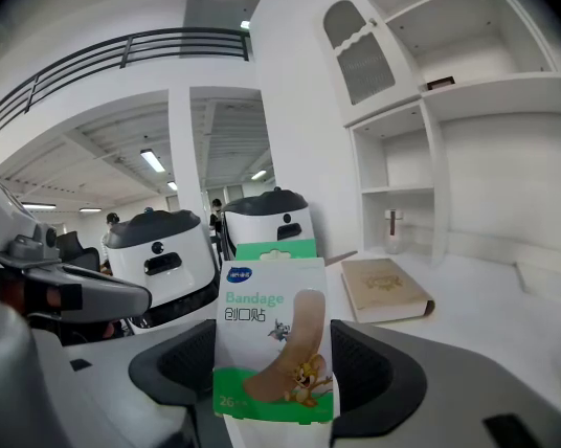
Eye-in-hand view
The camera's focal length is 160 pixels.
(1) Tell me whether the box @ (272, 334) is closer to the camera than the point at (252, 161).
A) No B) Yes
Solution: B) Yes
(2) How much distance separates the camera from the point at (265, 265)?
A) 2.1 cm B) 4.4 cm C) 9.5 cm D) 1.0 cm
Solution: C) 9.5 cm
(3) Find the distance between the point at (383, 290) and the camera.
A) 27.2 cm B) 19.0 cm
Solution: A) 27.2 cm
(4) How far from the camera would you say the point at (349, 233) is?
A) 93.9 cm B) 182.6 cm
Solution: A) 93.9 cm
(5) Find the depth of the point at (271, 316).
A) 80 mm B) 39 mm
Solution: A) 80 mm
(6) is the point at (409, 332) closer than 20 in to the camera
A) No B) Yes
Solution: B) Yes
